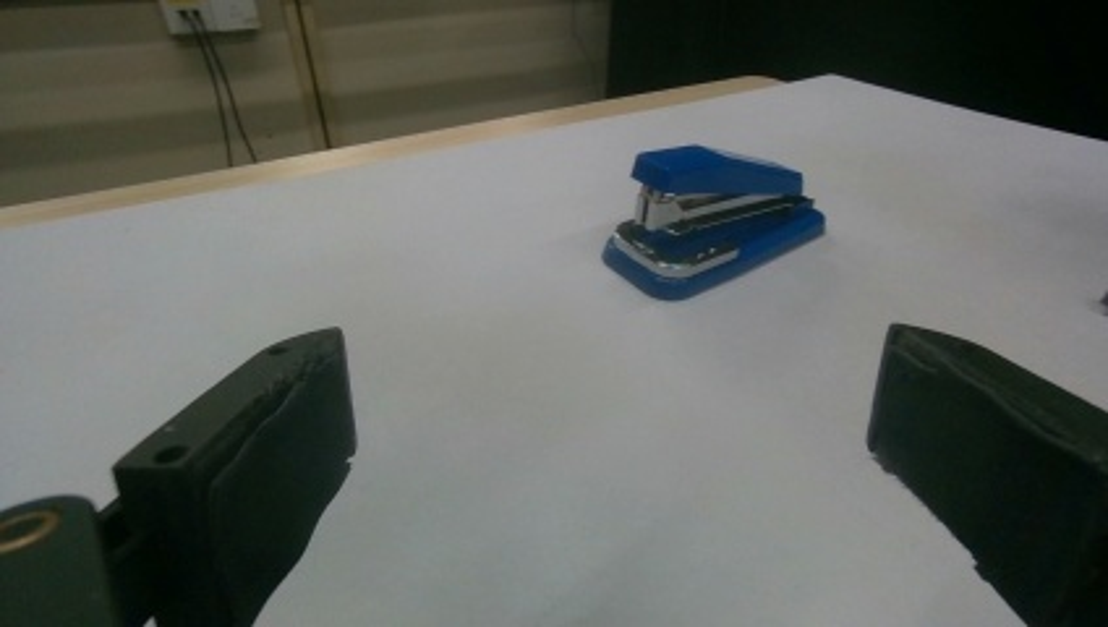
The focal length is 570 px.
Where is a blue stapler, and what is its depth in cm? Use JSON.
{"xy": [725, 215], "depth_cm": 29.4}
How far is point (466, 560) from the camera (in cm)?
16.6
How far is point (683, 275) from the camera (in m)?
0.272
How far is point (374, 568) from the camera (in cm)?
16.3
